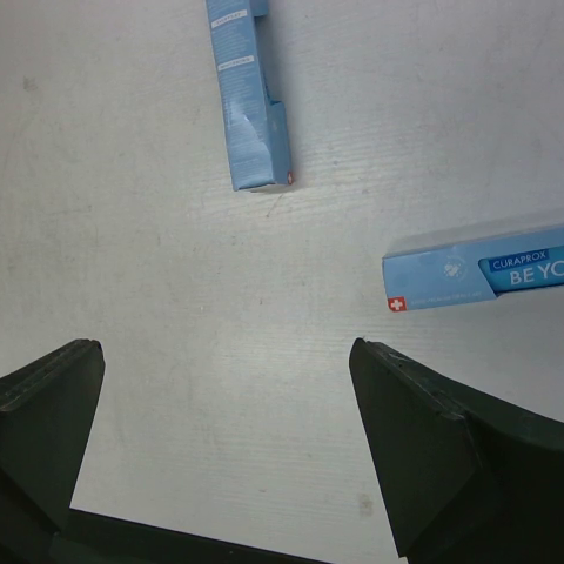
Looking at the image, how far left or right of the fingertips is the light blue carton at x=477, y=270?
15.2 cm to the right
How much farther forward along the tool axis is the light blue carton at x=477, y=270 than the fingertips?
10.0 cm
